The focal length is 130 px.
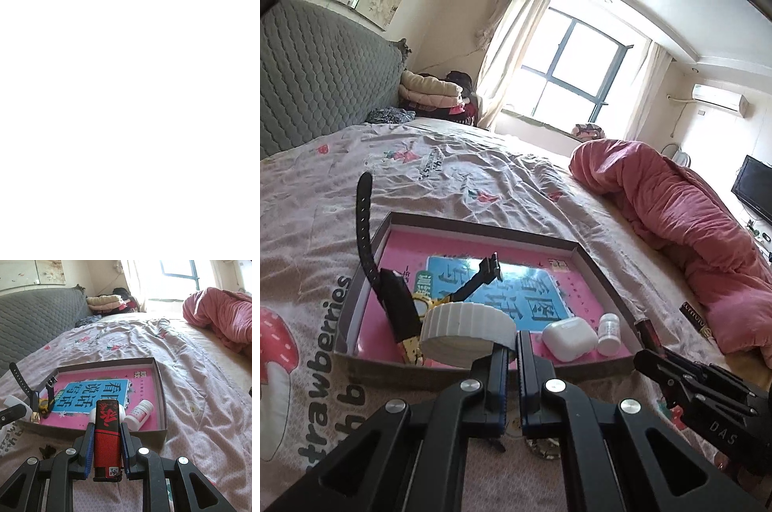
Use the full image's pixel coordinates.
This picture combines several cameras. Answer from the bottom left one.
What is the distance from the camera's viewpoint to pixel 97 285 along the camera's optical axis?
2.104 metres

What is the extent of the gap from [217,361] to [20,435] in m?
0.609

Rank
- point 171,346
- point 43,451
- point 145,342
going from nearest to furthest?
point 43,451 → point 171,346 → point 145,342

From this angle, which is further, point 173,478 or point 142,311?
point 142,311

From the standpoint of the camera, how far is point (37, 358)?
0.558m

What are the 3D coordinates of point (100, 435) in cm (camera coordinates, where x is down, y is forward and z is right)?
(4.2, 10.2, -2.1)

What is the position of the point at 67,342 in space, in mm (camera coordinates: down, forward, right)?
(-276, 703, -348)

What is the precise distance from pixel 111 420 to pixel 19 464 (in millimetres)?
206

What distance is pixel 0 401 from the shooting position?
0.281 meters

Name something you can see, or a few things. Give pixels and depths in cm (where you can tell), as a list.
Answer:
- small black clip (48, 450): 16.7 cm
- red-and-black lighter (107, 438): 10.2 cm
- pink duvet (237, 316)
- small white bottle (139, 415): 17.8 cm
- box (162, 396): 21.1 cm
- grey headboard (6, 323)

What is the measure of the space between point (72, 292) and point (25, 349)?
1.118 metres

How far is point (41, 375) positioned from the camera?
0.400 m

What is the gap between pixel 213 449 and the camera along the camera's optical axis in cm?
14.4

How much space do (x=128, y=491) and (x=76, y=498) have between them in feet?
0.230

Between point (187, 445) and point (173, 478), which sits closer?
point (173, 478)

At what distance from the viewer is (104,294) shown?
2200 millimetres

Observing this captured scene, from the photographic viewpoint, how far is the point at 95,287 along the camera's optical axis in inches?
83.70

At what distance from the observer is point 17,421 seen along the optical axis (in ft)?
0.624
